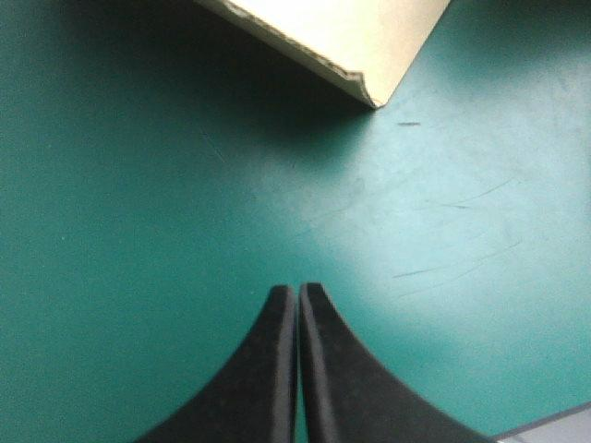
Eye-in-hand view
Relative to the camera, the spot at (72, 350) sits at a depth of 8 inches.
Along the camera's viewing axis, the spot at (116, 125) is 8 inches out.
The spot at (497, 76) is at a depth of 7 inches.
